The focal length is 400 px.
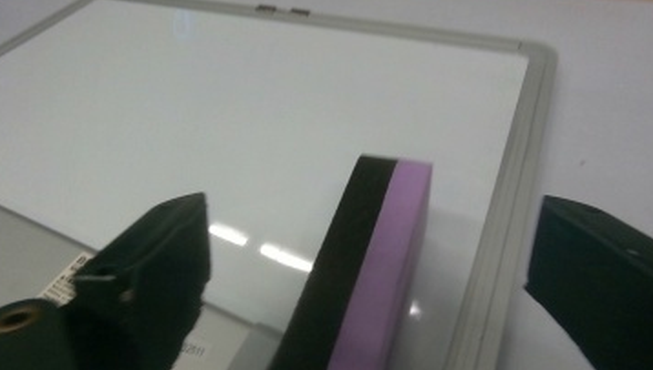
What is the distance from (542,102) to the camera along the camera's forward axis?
23.8 centimetres

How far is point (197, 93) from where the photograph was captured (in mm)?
283

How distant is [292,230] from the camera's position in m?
0.200

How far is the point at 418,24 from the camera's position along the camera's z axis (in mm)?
326

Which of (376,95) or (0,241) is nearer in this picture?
(0,241)

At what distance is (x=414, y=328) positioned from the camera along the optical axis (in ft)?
0.525

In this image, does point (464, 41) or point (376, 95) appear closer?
point (376, 95)

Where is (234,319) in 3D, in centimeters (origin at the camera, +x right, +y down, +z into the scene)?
(-3.8, 5.6, 16.4)

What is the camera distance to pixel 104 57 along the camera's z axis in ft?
1.092

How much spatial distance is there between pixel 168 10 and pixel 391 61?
22.7 centimetres

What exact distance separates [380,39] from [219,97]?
0.421 feet

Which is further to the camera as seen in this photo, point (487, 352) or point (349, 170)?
point (349, 170)

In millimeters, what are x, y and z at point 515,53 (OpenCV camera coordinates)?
(131, -91, 274)

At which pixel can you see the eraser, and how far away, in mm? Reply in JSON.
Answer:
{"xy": [391, 277], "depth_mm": 121}

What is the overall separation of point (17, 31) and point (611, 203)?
0.528 meters

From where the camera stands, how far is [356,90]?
0.267m

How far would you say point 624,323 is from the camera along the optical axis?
0.066 metres
